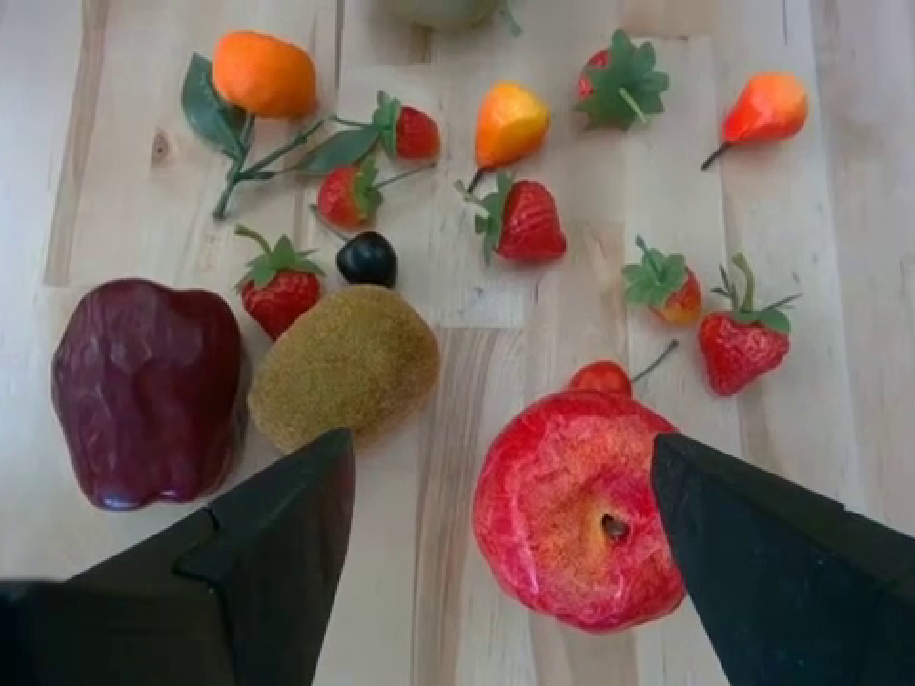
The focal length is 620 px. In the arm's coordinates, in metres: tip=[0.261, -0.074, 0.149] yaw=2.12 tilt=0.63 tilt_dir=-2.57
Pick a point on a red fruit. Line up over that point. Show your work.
Red fruit: at (574, 505)
Going straight down, the gripper lands at: (487, 487)
Error right in the picture ≈ 0.025 m
Error up in the picture ≈ -0.006 m
Picture right, in the arm's axes = (cos(yaw), sin(yaw)) = (cos(2.12), sin(2.12)) = (-0.522, 0.853)
Picture up, in the arm's axes = (-sin(yaw), cos(yaw)) = (-0.853, -0.522)
Move = error right * picture right + error up * picture up = 0.025 * (-0.522, 0.853) + (-0.006) * (-0.853, -0.522) = (-0.008, 0.024) m
New position = tip + move = (0.261, -0.074) + (-0.008, 0.024) = (0.253, -0.050) m
Length of the move = sqrt((-0.008)^2 + 0.024^2) = 0.025 m
Lined up before the move (within 0.02 m)? 0.025 >= 0.02, so no
